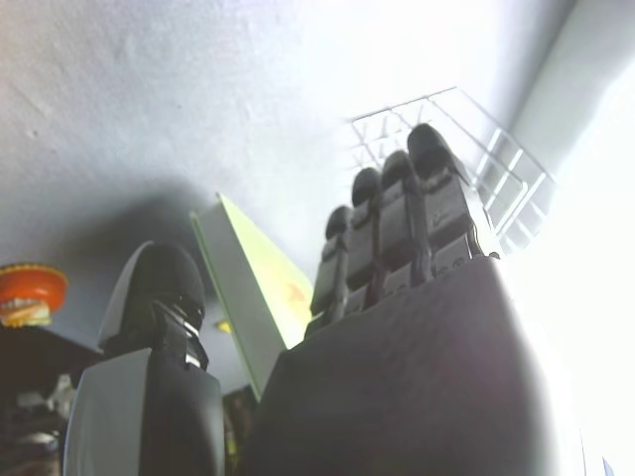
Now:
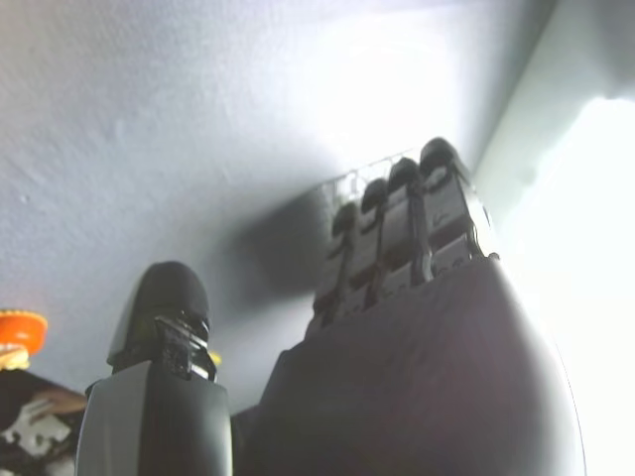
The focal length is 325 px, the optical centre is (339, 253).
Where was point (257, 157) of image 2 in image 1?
[282, 87]
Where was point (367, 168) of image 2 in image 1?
[403, 105]
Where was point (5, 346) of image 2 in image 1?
[24, 301]
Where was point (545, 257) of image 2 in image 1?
[595, 206]
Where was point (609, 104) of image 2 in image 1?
out of view
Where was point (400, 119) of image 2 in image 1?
[441, 44]
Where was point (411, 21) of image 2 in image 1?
out of view
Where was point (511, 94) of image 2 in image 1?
[564, 19]
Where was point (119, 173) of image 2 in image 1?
[132, 103]
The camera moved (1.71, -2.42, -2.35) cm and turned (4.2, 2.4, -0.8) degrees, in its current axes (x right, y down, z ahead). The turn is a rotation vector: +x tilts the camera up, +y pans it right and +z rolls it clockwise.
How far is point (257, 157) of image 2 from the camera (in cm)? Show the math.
Same point in image 1: (282, 87)
Lens distortion: small
Without the rotation = (282, 87) rotated by (-4.2, -2.4, 0.8) degrees = (272, 114)
Disparity in y = 114 − 157 = -43 px
Pixels from centre = 114 − 253 = -139 px
Depth = (focal length × move down − pixels from centre × move ahead) / disparity = (325 × (-2.42) − (-139) × (-2.35)) / (-43) = (-786.5 − 326.65) / (-43) = -1113.15 / (-43) = 25.9 cm
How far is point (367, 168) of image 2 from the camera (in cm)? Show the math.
Same point in image 1: (403, 105)
Lens distortion: small
Without the rotation = (403, 105) rotated by (-4.2, -2.4, 0.8) degrees = (389, 135)
Disparity in y = 135 − 168 = -33 px
Pixels from centre = 135 − 253 = -118 px
Depth = (focal length × move down − pixels from centre × move ahead) / disparity = (325 × (-2.42) − (-118) × (-2.35)) / (-33) = (-786.5 − 277.3) / (-33) = -1063.8 / (-33) = 32.2 cm
